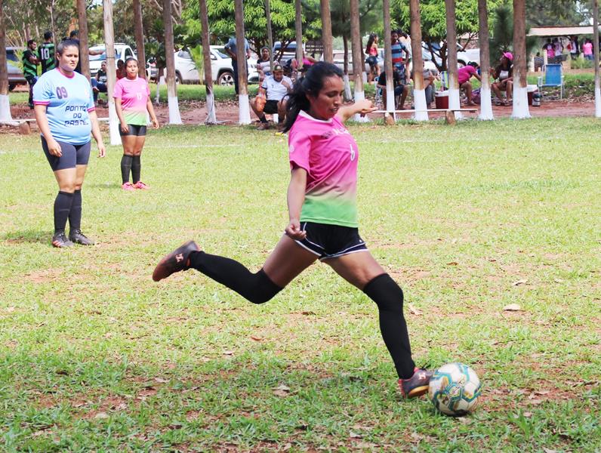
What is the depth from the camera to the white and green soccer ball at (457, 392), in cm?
484.0
